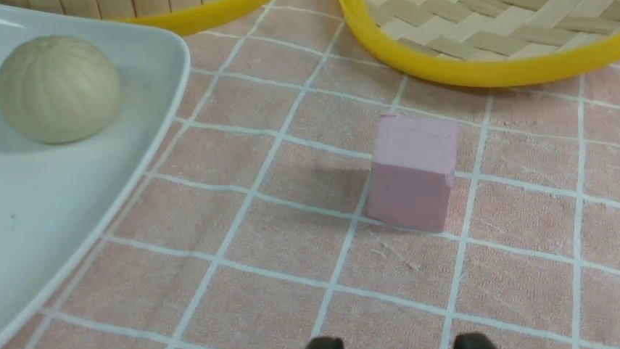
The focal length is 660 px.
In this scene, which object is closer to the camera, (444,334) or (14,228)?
(444,334)

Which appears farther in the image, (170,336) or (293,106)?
(293,106)

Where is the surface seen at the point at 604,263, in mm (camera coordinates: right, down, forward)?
(122, 37, 263)

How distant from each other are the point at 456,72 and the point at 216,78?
0.128 metres

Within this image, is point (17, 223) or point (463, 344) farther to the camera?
point (17, 223)

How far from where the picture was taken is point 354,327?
244mm

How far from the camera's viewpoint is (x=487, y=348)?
10.5 cm

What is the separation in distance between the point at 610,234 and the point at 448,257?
74 millimetres

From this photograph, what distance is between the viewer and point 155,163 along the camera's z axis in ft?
1.033

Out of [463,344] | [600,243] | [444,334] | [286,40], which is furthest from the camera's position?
[286,40]

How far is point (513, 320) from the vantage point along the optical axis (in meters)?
0.244

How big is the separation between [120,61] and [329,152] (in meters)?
0.120

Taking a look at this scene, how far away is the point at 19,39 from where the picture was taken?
373mm

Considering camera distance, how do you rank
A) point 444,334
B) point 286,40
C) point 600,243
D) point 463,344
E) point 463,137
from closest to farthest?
point 463,344 < point 444,334 < point 600,243 < point 463,137 < point 286,40

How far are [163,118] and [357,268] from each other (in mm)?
112

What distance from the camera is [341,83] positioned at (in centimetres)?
36.0

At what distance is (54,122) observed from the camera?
0.301 m

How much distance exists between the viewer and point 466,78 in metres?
0.337

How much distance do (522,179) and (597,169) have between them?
1.52 inches

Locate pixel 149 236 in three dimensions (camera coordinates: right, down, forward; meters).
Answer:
(-0.067, 0.026, 0.280)

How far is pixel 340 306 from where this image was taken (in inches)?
9.88

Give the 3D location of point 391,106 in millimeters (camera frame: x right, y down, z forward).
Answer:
(43, -36, 345)

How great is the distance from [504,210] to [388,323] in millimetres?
82
